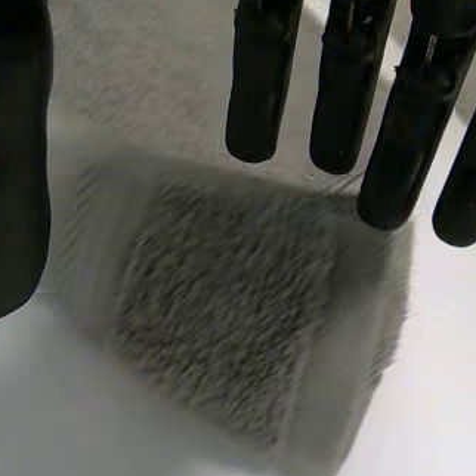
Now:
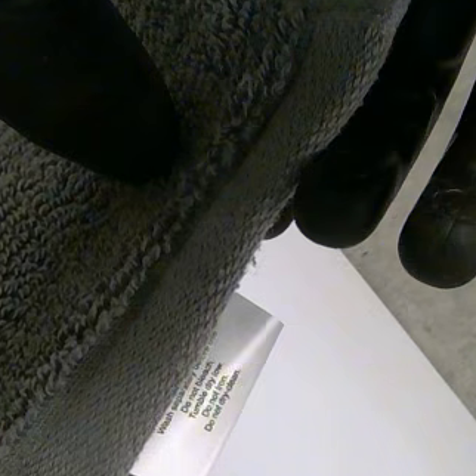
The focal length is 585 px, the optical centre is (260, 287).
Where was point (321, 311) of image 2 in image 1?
out of view
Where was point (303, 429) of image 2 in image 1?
out of view
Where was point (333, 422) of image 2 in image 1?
out of view
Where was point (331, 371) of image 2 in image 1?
out of view
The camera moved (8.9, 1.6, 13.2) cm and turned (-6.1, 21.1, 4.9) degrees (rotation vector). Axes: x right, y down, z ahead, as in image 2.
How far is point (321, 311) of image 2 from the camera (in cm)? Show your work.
In image 1: out of view, so can't triangulate
Estimated depth ≈ 43.3 cm
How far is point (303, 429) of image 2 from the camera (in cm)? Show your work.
In image 1: out of view, so can't triangulate
Estimated depth ≈ 30.5 cm
